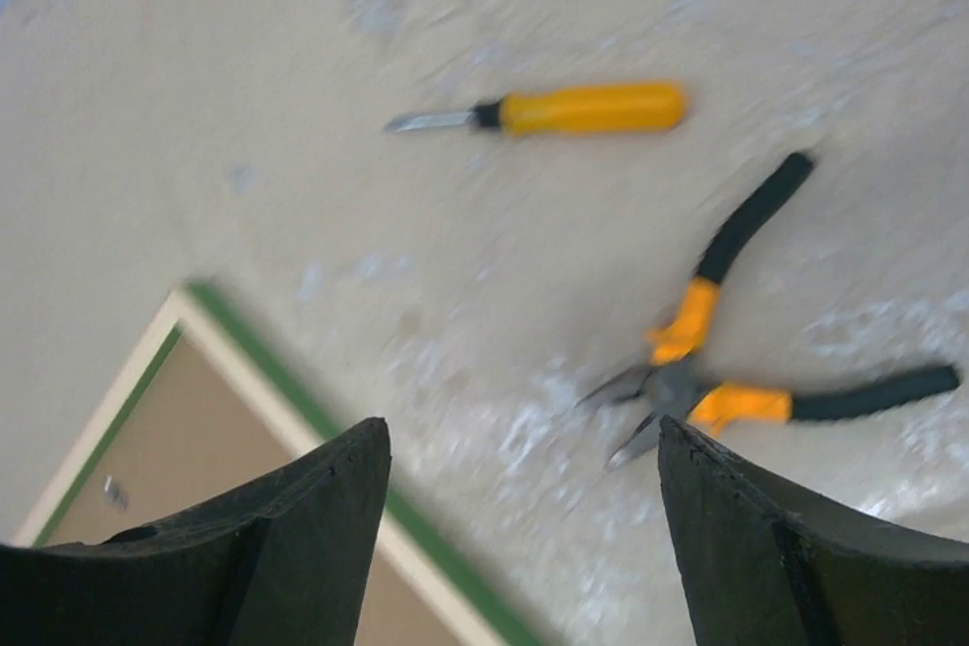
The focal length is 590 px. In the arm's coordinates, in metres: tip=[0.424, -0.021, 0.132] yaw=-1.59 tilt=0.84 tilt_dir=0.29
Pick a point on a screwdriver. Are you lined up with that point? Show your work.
Screwdriver: at (634, 106)
Where the gripper would land if it went straight down: (608, 383)
Offset right in the image ~ 0.014 m
Offset up in the image ~ 0.113 m
Image right, in the arm's axes = (cos(yaw), sin(yaw)) = (cos(-1.59), sin(-1.59)) = (-0.019, -1.000)
Image up, in the arm's axes = (-sin(yaw), cos(yaw)) = (1.000, -0.019)
Move = offset right * image right + offset up * image up = 0.014 * (-0.019, -1.000) + 0.113 * (1.000, -0.019) = (0.113, -0.016) m
New position = tip + move = (0.424, -0.021) + (0.113, -0.016) = (0.537, -0.037) m
Length of the move = sqrt(0.113**2 + (-0.016)**2) = 0.114 m
Lined up (within 0.02 m)? 0.114 >= 0.02, so no
